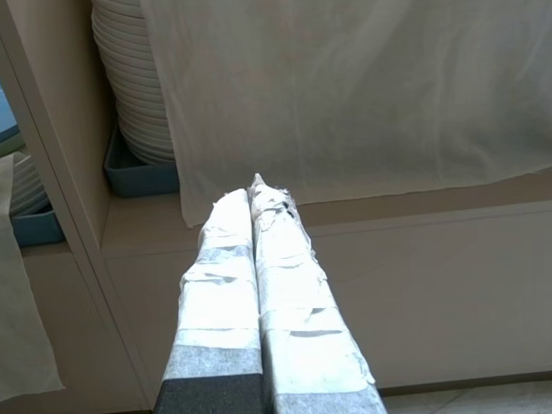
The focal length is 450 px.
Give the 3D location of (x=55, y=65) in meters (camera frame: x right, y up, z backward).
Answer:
(-0.204, 0.131, -0.390)

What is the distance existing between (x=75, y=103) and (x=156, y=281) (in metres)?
0.211

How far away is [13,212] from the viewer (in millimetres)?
439

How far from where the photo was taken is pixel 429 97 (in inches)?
19.56

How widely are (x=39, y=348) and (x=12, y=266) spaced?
5.19 inches

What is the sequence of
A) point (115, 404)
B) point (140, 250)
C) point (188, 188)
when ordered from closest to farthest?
point (140, 250), point (188, 188), point (115, 404)

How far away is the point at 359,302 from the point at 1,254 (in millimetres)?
421

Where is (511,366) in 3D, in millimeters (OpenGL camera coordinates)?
(355, -245, -719)

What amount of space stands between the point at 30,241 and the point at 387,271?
405 millimetres

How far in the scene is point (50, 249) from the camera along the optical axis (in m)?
0.452

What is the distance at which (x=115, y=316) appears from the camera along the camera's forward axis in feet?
1.700

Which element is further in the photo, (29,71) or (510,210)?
(510,210)

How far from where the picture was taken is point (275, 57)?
0.454 metres

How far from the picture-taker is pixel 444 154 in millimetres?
525

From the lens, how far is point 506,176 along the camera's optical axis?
1.770ft

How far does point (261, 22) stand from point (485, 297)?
0.437 metres

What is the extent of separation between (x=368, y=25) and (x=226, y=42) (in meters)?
0.139

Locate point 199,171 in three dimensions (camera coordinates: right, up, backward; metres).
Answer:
(-0.088, 0.040, -0.500)

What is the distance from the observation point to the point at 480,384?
75.2 cm

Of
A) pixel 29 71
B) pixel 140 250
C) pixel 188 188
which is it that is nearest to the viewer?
pixel 29 71

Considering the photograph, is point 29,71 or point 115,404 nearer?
point 29,71

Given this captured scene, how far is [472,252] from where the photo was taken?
0.541 meters
